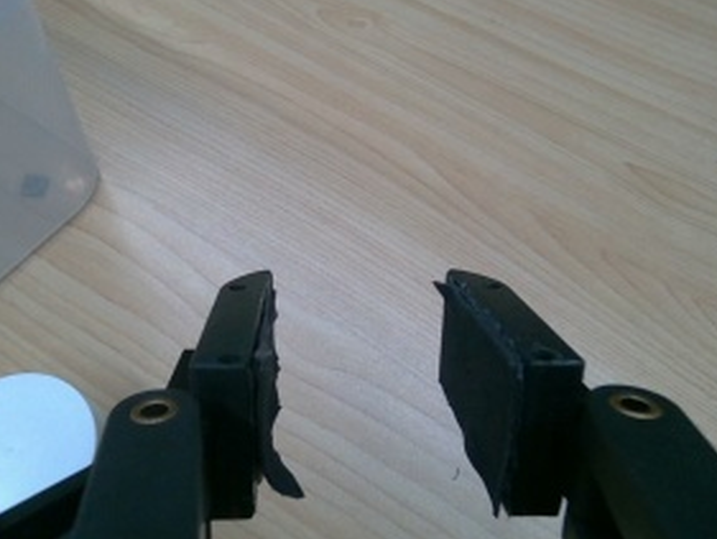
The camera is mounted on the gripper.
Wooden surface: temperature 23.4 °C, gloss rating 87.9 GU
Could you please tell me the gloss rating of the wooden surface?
The gloss rating of the wooden surface is 87.9 GU.
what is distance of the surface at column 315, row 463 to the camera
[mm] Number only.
184
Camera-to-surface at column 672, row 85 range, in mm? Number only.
305
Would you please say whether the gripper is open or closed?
It is open
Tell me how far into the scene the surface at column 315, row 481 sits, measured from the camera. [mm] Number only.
181
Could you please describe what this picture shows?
Two black gripper jaws are held over a light wood-grain surface, with a translucent plastic object at the upper left and a pale, round-edged object at the lower left.
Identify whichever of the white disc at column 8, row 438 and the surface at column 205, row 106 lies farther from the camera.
surface at column 205, row 106
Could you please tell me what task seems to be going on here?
Unclear; nothing is being gripped
